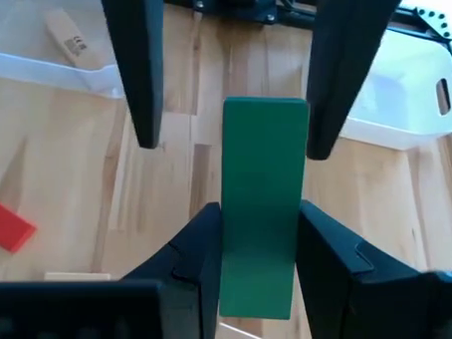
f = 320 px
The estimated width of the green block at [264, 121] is 0.02 metres.
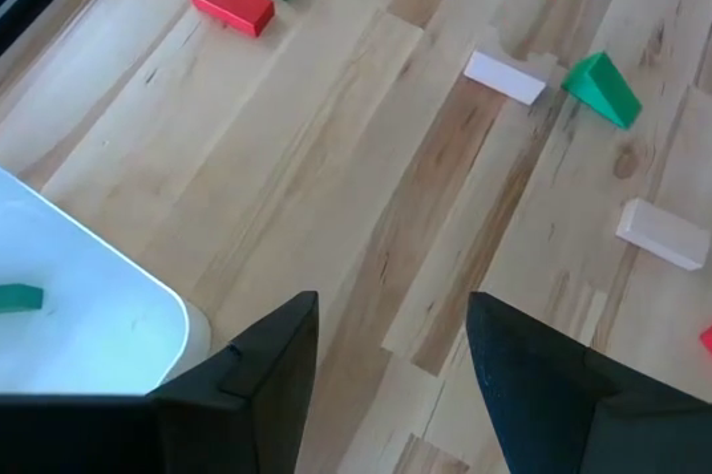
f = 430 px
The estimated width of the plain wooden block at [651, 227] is 0.03 metres.
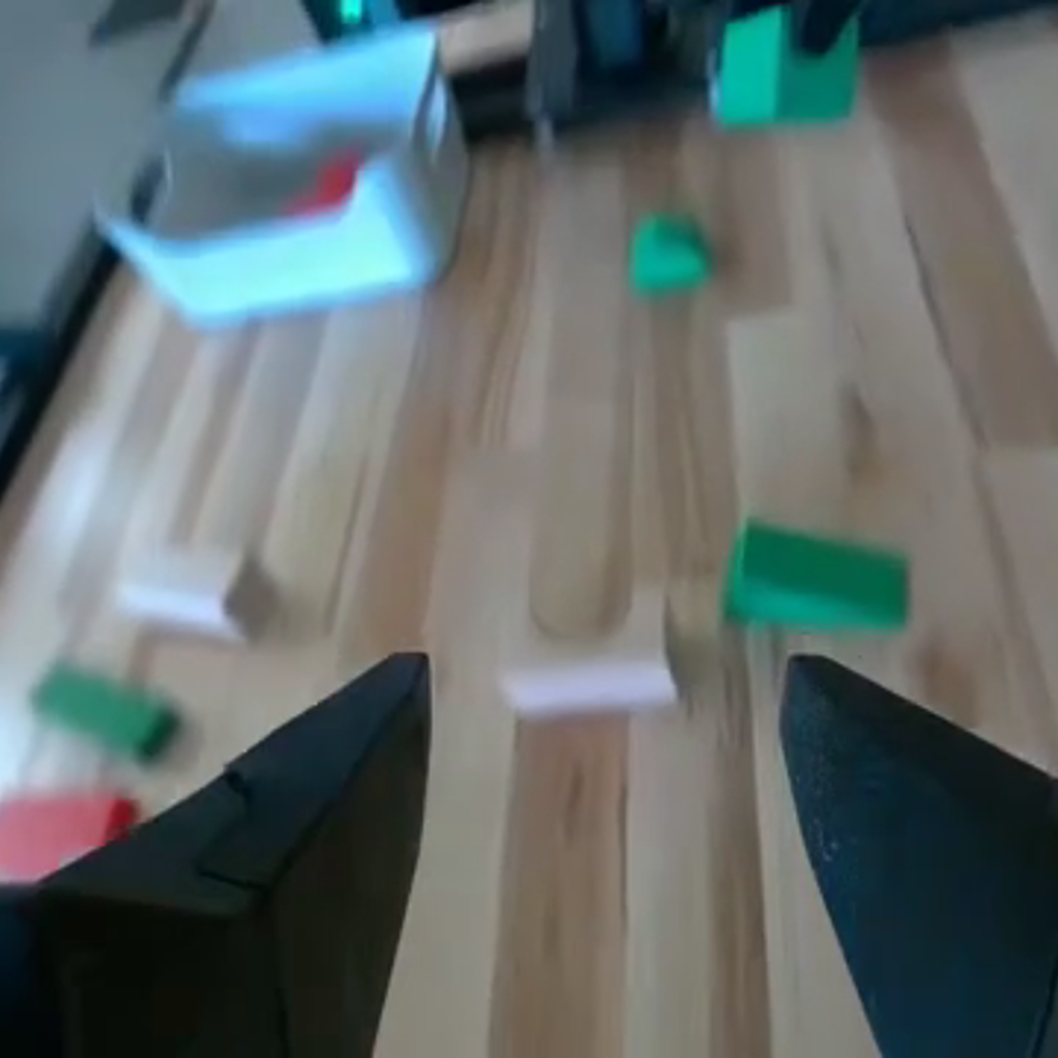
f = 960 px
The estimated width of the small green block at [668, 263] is 0.04 metres.
